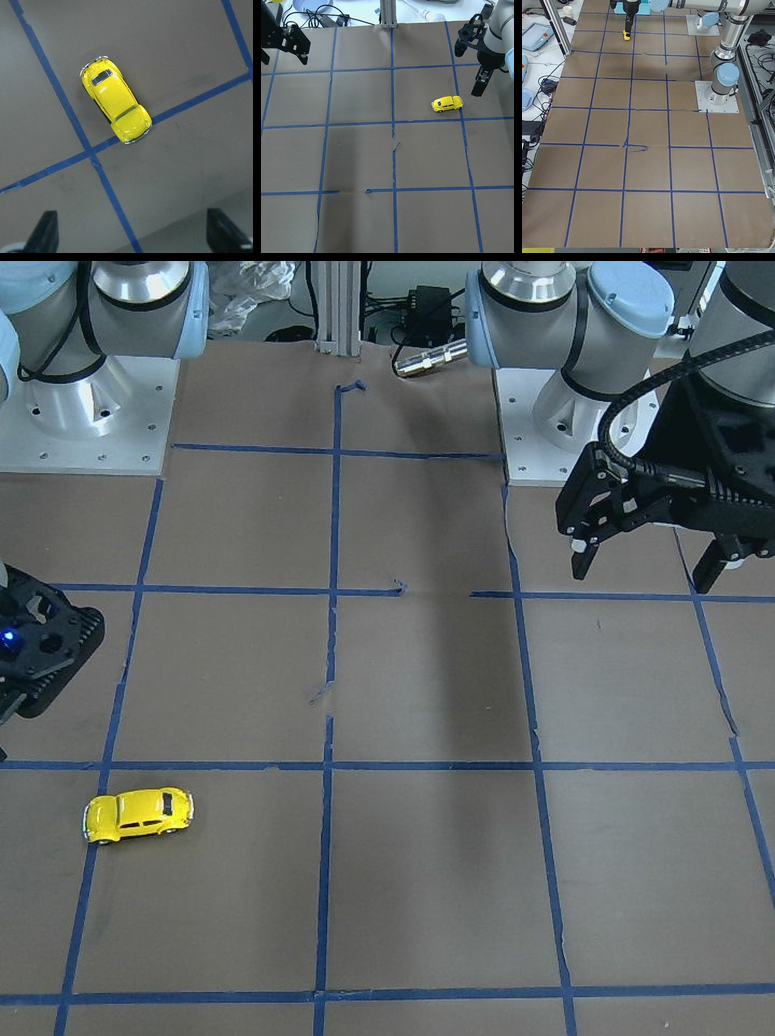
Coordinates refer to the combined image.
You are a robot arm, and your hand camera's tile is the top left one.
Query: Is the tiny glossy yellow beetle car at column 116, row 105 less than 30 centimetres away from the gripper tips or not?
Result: yep
